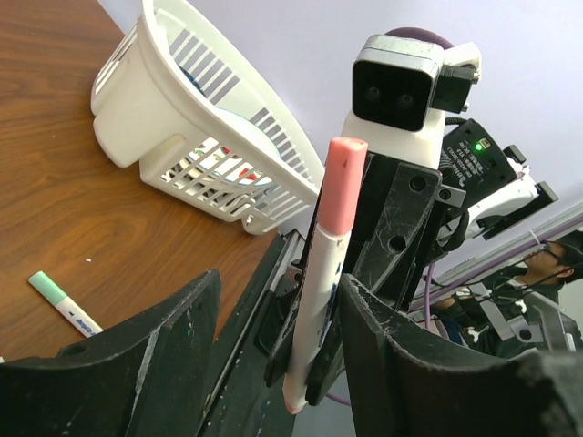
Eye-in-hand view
Estimate the left/right move needed to align the gripper with the pink-capped pen near column 321, row 264. I need it in cm.
Answer:
Right 1.6 cm.
Lateral offset, tool tip to the green-capped pen near column 64, row 305 in cm?
Answer:
Left 18.6 cm.
Measured only along the gripper's pointing direction, how far away from the fingertips is the green-capped pen near column 64, row 305 in cm?
Answer:
Approximately 6.4 cm.
Depth estimate for the pink-capped pen near column 321, row 264, please. I need it in cm.
Answer:
Approximately 12.6 cm.
